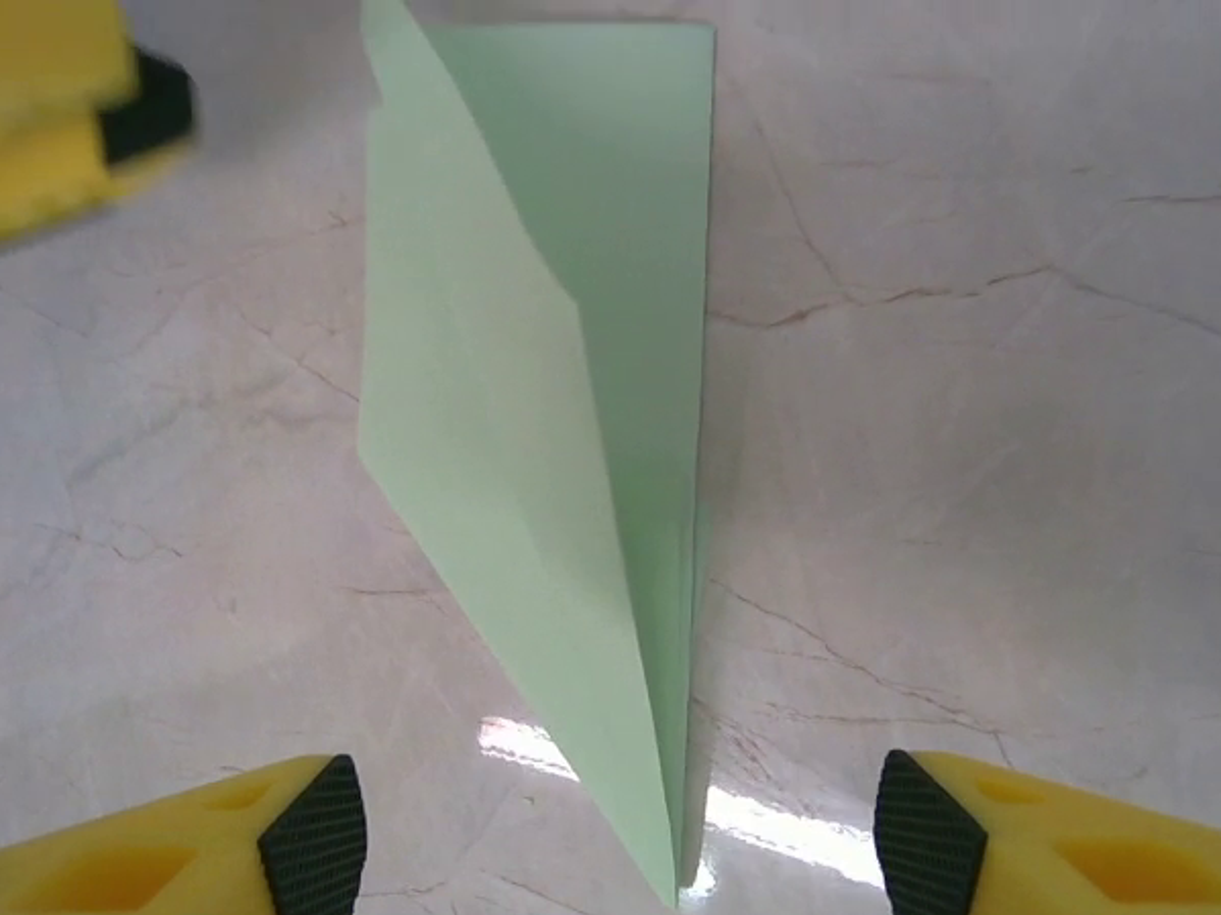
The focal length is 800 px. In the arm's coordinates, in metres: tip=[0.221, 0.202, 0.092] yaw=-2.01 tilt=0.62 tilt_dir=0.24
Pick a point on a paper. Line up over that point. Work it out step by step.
Paper: pixel (541, 162)
Where the gripper would land: (779, 662)
Gap right in the image ≈ -0.054 m
Gap up in the image ≈ 0.114 m
Image right, in the arm's axes = (cos(yaw), sin(yaw)) = (cos(-2.01), sin(-2.01)) = (-0.425, -0.905)
Image up, in the arm's axes = (-sin(yaw), cos(yaw)) = (0.905, -0.425)
Move = gap right · image right + gap up · image up = -0.054 · (-0.425, -0.905) + 0.114 · (0.905, -0.425) = (0.126, 0.000) m
New position = tip + move = (0.221, 0.202) + (0.126, 0.000) = (0.347, 0.202) m
Distance to move = √(0.126² + 0.000²) = 0.126 m
Lined up already (within 0.02 m)? 0.126 ≥ 0.02, so no
